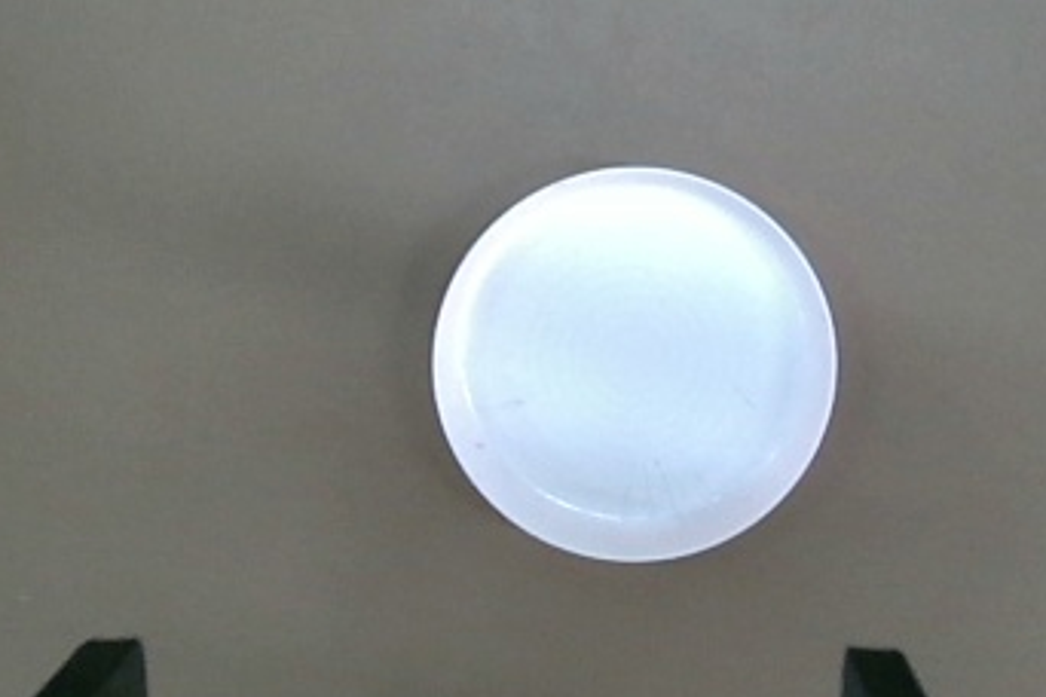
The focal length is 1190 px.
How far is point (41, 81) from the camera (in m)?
0.554
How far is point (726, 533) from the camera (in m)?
0.557
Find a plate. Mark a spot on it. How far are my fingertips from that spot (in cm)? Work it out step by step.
Where the fingertips would meet: pixel (504, 677), depth ≈ 16.4 cm
Plate: pixel (631, 340), depth ≈ 55.6 cm
Forward = object depth - fingertip depth = 55.6 - 16.4 = 39.2 cm
Right of the fingertips ≈ 3.4 cm
Down from the fingertips ≈ -1.6 cm
Total distance = √(forward² + right² + down²) = √(39.2² + 3.4² + (-1.6)²) = 39.4 cm
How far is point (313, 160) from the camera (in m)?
0.555
